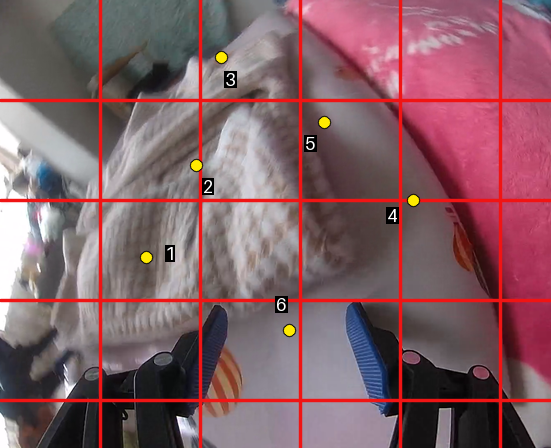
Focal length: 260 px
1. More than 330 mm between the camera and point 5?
No.
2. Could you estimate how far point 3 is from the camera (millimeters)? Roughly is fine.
524 mm, roughly.
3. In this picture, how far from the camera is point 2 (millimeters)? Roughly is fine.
Roughly 226 mm.
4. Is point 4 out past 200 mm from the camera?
No.
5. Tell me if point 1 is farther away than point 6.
Yes.
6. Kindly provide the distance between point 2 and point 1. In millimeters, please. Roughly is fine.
Estimated: 94 mm.
